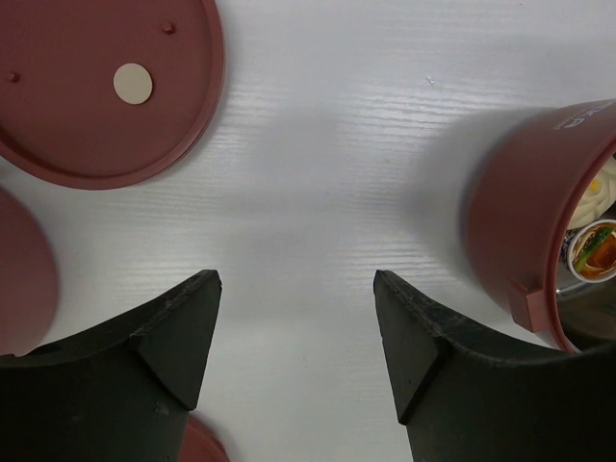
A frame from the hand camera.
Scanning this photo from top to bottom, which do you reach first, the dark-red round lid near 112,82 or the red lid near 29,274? the dark-red round lid
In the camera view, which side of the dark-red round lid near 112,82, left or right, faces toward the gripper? right
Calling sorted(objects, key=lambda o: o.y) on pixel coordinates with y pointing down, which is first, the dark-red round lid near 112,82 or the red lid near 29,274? the dark-red round lid
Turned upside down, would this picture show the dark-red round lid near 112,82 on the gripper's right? yes
